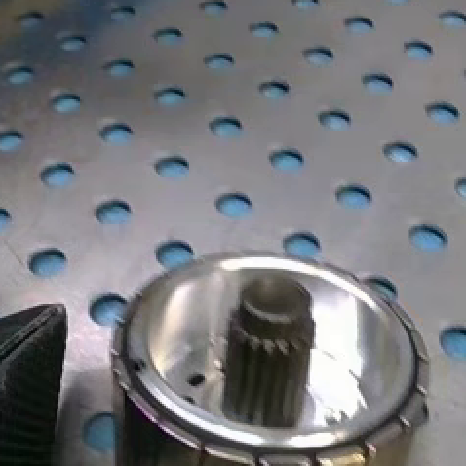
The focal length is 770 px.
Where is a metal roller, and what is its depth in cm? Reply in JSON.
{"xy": [268, 383], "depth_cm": 8.3}
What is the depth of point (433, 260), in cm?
12.6
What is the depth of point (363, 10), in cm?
17.5
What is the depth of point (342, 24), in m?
0.171
